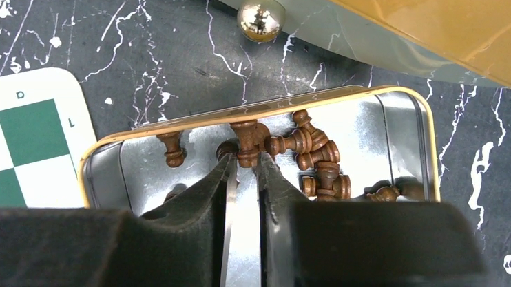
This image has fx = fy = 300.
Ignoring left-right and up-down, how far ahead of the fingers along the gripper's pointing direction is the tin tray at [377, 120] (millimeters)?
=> around 51 millimeters
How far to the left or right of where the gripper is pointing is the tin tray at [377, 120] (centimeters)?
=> right by 8.8 centimeters
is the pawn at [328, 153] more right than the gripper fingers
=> yes
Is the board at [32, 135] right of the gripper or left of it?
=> left
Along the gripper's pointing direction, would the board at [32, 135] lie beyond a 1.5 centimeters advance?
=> yes
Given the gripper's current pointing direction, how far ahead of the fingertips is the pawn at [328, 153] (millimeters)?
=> around 25 millimeters
